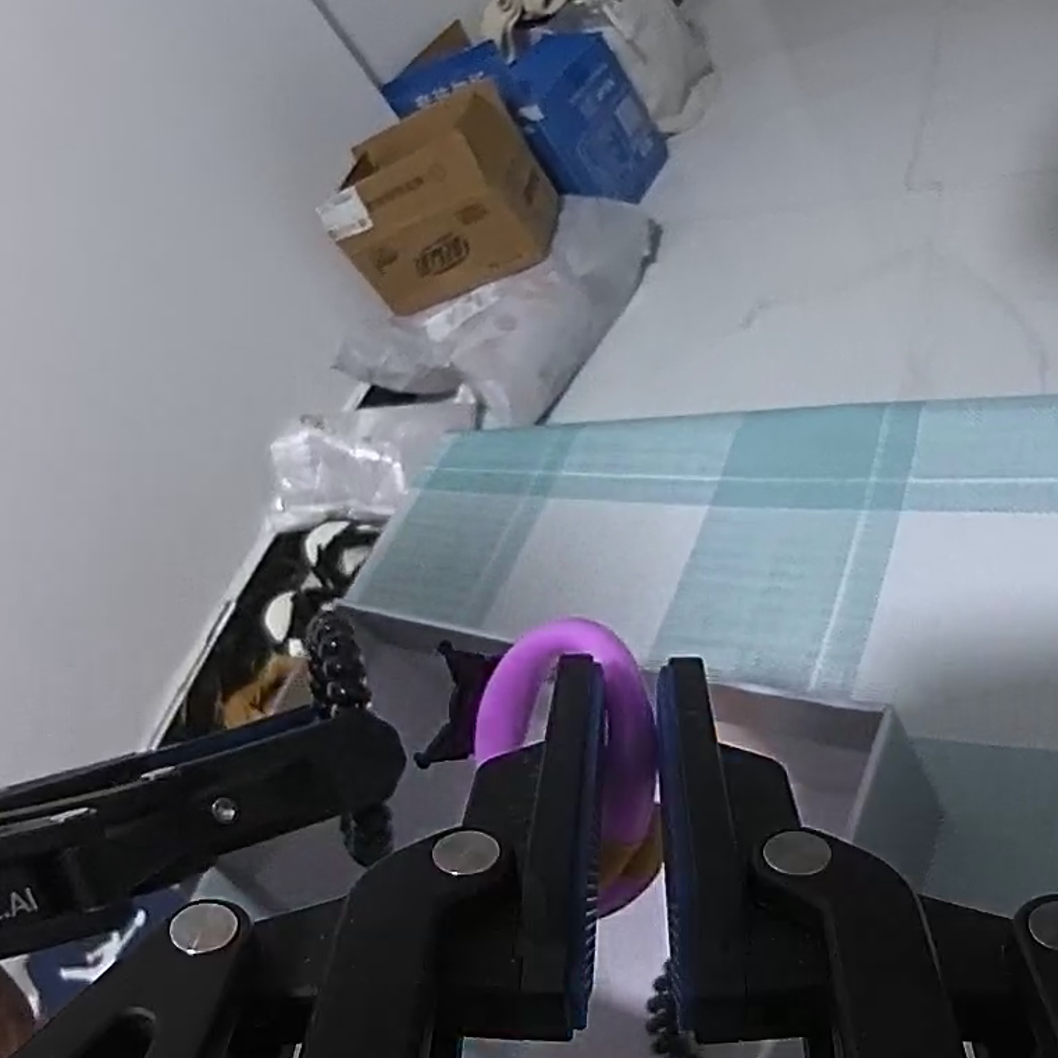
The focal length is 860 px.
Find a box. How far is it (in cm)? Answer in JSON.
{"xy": [444, 206], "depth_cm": 106.8}
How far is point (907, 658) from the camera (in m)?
0.226
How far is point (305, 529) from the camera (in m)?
1.097
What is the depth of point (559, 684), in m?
0.110
